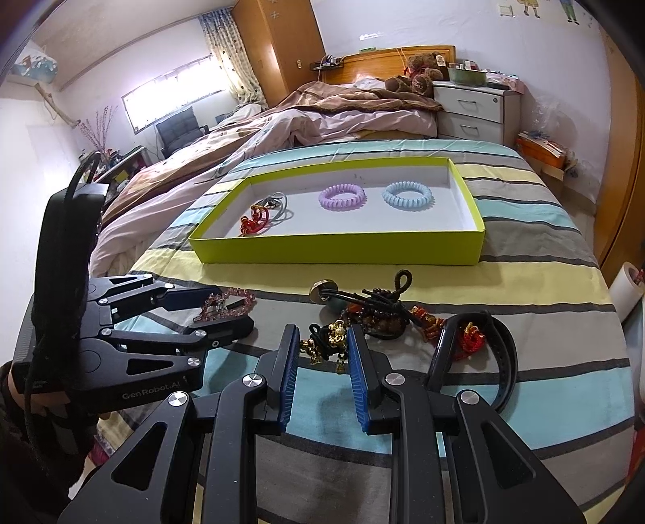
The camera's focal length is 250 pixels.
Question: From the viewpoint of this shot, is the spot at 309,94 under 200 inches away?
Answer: yep

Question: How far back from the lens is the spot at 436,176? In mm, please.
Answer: 260 millimeters

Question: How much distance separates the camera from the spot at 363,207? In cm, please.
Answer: 25.8 centimeters

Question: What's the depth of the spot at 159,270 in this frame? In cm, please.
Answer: 27.0 centimeters

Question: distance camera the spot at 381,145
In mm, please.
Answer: 395 millimeters

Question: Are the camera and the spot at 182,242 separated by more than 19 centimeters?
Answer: yep

